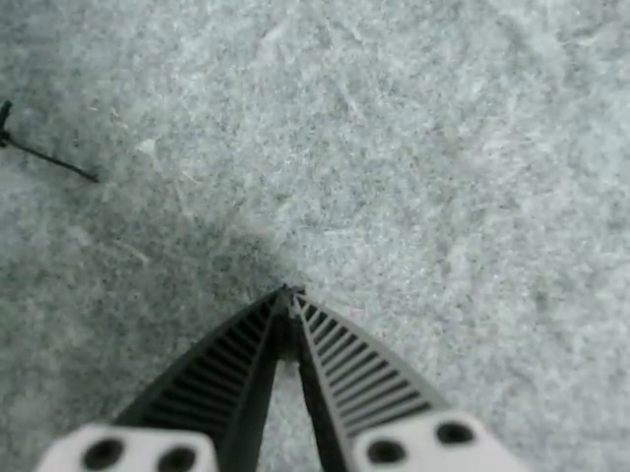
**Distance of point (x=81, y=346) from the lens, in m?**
0.132m

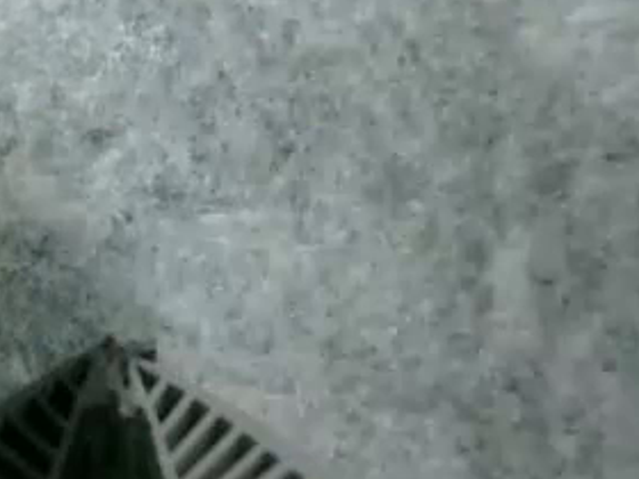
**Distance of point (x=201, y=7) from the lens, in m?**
0.132m

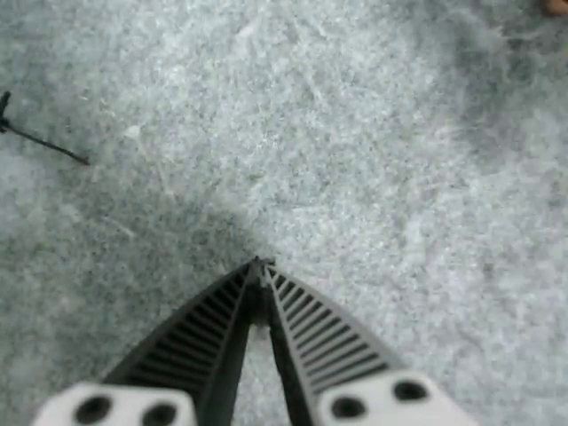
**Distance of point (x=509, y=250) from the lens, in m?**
0.130m

